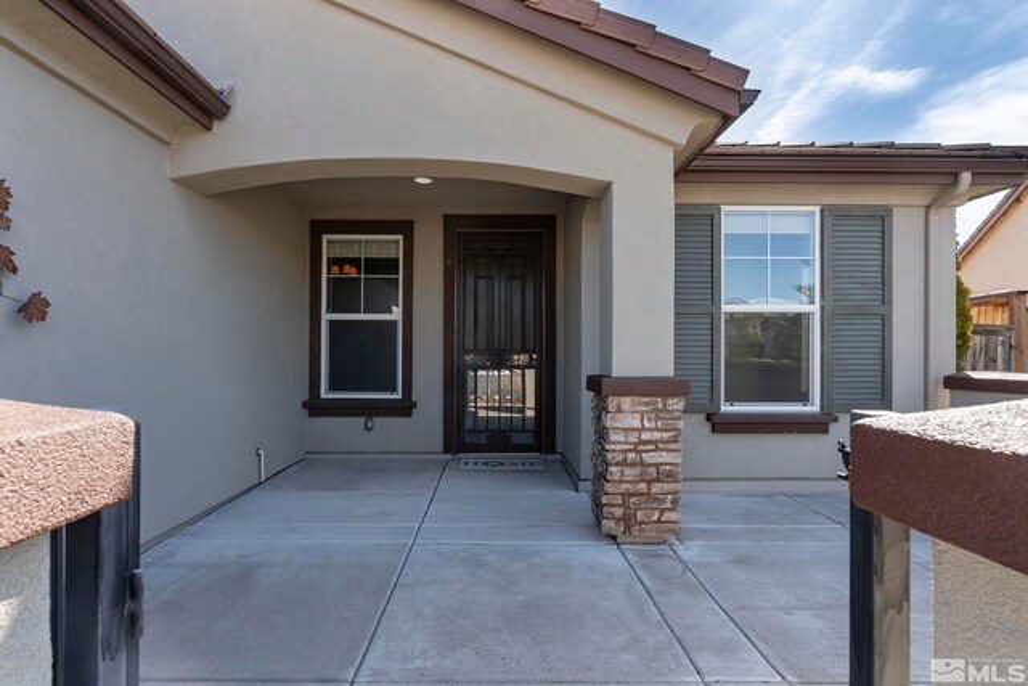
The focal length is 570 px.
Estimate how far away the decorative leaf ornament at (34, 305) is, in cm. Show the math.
Edges: (18, 307), (50, 307)
Real span ≈ 17.0 cm
Span in the image = 50 - 18 = 32 px
Depth = focal length · real span / span in the image = 570 · 17.0 / 32 = 302.8 cm
